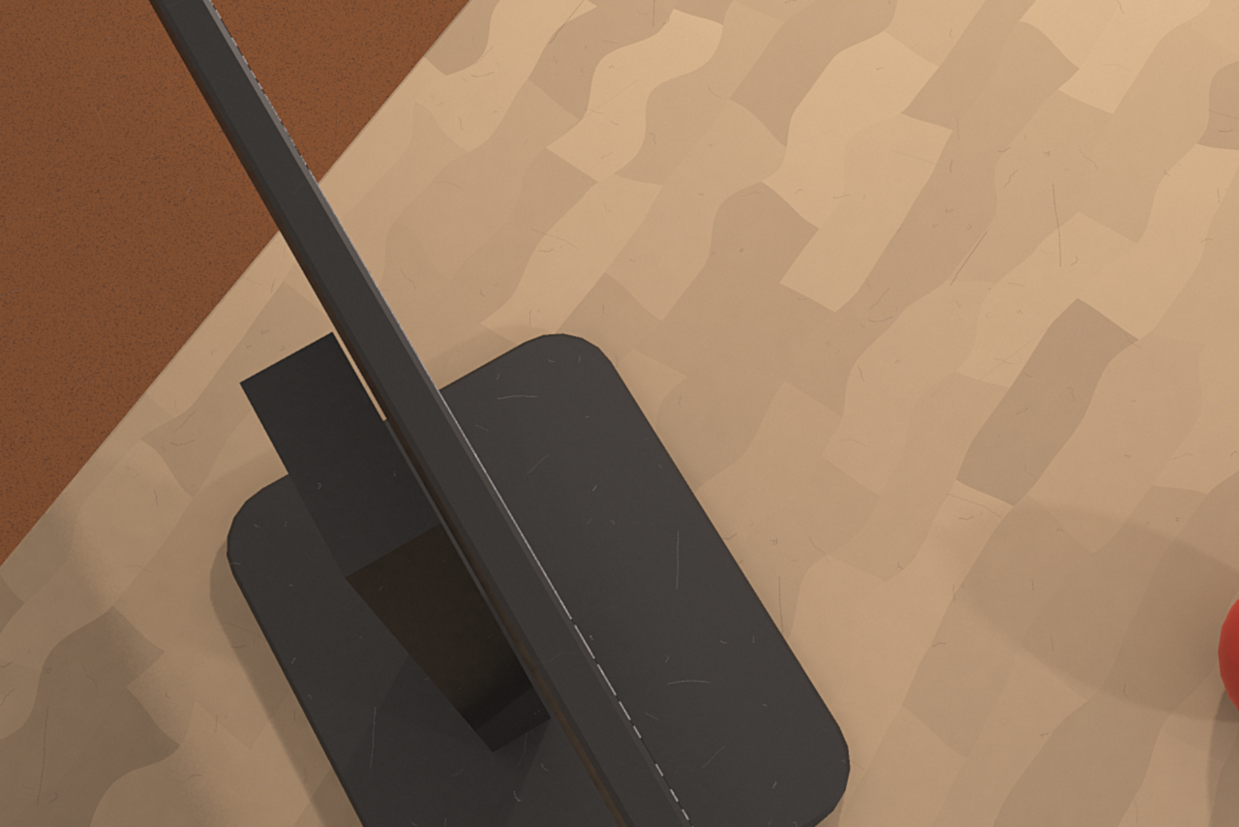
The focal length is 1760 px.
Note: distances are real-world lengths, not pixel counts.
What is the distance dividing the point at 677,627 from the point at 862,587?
74 millimetres

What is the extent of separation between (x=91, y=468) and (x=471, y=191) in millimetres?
192

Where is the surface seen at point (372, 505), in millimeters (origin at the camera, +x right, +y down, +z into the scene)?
(-57, 21, 404)

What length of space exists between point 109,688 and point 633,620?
204mm

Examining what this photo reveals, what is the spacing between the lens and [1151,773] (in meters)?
0.647

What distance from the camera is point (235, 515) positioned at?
27.20 inches

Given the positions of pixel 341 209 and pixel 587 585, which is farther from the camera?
pixel 341 209

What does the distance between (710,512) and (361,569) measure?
304 mm

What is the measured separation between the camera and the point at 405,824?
2.121 ft

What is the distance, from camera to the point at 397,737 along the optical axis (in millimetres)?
657

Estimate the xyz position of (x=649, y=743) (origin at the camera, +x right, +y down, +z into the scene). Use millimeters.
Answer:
(11, 122, 651)

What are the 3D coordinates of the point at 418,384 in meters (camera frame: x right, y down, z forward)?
(-0.032, -0.004, 0.277)

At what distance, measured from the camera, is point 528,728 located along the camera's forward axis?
65.0 centimetres

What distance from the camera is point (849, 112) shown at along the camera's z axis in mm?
743

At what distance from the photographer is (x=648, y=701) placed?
656 millimetres

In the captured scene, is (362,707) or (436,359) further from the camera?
(436,359)

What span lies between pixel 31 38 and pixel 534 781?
1361mm

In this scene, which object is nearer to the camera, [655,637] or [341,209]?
[655,637]

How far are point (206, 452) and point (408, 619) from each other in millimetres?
283

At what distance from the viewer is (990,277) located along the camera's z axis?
28.15 inches

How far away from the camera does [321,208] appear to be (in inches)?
11.34
